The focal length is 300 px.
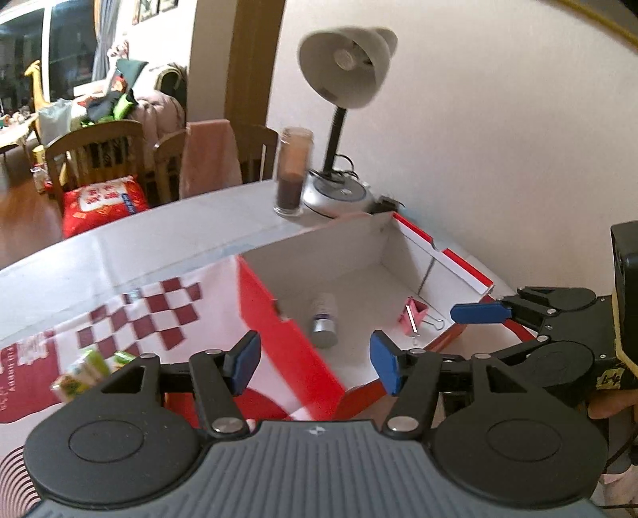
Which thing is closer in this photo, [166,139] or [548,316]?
[548,316]

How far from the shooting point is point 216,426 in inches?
2.33

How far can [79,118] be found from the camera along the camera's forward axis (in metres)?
1.489

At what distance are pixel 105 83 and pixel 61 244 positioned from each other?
382.8 centimetres

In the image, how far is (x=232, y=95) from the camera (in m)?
1.858

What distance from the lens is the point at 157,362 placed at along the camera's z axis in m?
0.086

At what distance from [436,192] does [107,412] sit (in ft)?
2.563

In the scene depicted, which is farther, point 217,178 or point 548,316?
point 217,178

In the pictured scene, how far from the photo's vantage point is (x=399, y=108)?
690 millimetres

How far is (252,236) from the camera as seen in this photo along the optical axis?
54.7 centimetres

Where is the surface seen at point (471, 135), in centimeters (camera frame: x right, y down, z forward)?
(36.2, -30.1, 57.9)

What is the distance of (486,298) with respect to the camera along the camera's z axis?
0.357 meters

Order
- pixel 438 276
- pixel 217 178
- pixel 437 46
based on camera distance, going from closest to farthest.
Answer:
1. pixel 438 276
2. pixel 437 46
3. pixel 217 178

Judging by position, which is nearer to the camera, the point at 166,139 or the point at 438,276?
the point at 438,276

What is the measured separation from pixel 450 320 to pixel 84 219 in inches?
41.90

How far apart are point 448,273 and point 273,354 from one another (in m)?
0.279

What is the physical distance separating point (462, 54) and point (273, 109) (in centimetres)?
76.8

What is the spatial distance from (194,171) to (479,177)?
2.802ft

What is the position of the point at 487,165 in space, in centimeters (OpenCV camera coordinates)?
(39.7, -23.0, 57.8)

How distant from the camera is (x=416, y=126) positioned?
67.8 cm

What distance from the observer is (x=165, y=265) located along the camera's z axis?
1.486ft

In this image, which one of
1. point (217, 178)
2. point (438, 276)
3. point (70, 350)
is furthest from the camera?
point (217, 178)

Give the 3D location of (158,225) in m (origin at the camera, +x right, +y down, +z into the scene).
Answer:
(-0.303, -0.077, 0.520)
